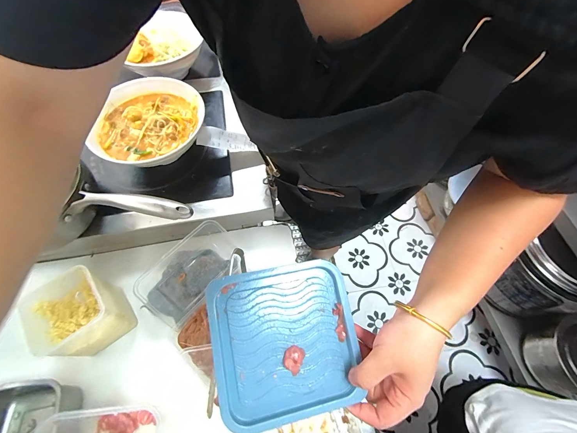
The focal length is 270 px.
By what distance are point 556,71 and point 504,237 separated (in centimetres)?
19.3

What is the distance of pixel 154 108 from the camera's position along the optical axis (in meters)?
0.526

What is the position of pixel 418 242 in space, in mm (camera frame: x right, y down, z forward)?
(628, 125, 1300)

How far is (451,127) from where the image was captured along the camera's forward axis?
19.1 centimetres

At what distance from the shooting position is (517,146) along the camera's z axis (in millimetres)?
173

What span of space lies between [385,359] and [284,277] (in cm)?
12.8

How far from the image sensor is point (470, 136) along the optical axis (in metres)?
0.190

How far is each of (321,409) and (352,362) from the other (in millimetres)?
55

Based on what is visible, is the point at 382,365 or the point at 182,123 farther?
the point at 182,123

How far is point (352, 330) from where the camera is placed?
0.293 metres

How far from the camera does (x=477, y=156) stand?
0.659ft

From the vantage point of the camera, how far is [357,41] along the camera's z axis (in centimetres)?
17.4

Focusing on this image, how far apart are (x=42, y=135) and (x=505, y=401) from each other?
0.939 m

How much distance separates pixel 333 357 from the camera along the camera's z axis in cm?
28.9

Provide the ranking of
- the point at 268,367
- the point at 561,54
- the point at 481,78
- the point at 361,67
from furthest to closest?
the point at 268,367, the point at 361,67, the point at 481,78, the point at 561,54

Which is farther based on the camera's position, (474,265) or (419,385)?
(474,265)

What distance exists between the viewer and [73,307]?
0.413 m

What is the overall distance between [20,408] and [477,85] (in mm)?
652

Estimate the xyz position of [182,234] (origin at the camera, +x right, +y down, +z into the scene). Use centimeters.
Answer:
(-20.2, 3.4, 51.2)

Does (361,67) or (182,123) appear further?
(182,123)

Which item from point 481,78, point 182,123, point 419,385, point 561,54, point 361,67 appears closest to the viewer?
point 561,54

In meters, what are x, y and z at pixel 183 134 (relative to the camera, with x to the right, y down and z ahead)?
(-0.194, -0.150, 0.499)

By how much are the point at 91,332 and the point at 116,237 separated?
0.169 metres
